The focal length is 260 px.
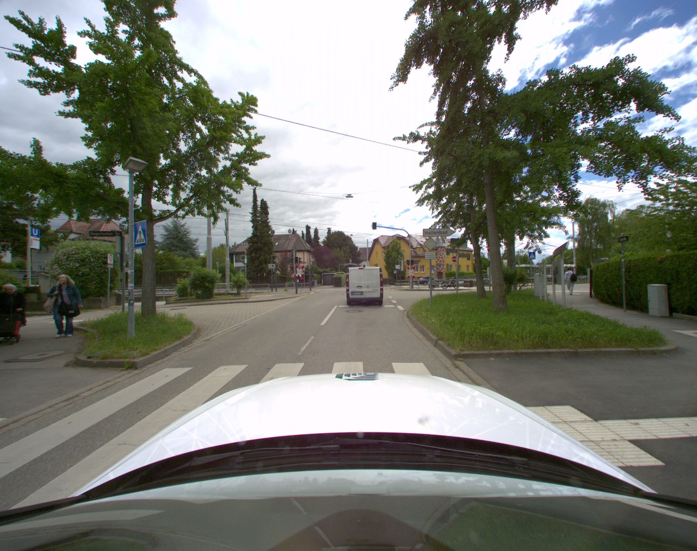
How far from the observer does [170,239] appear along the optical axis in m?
54.1

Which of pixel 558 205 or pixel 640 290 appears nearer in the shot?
pixel 640 290

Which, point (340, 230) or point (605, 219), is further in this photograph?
point (340, 230)

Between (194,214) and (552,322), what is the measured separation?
1153cm

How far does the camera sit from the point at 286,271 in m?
47.2

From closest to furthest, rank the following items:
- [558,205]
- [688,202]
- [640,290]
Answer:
[640,290] < [558,205] < [688,202]

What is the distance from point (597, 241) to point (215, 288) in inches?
2279

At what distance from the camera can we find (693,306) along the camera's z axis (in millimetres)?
7251

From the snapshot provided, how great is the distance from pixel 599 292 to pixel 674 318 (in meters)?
6.97

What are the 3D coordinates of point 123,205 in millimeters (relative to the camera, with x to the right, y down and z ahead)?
(-6910, -2031, 7830)

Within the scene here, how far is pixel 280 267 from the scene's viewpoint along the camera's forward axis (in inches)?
1871

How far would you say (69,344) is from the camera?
6.35m

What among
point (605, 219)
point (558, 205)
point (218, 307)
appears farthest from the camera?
point (605, 219)

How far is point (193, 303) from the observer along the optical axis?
17161mm

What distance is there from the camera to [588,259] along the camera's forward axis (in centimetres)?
4543

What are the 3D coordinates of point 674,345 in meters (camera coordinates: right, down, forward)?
(5.84, 1.27, 4.74)

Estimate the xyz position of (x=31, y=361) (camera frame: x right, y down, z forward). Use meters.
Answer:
(-6.20, 1.67, 5.02)

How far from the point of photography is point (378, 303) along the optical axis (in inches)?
539

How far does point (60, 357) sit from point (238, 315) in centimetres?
572

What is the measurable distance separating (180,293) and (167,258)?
25.4 m

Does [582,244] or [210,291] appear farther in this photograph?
[582,244]

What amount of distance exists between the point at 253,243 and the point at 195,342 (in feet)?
124

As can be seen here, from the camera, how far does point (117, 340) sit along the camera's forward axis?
18.1 ft
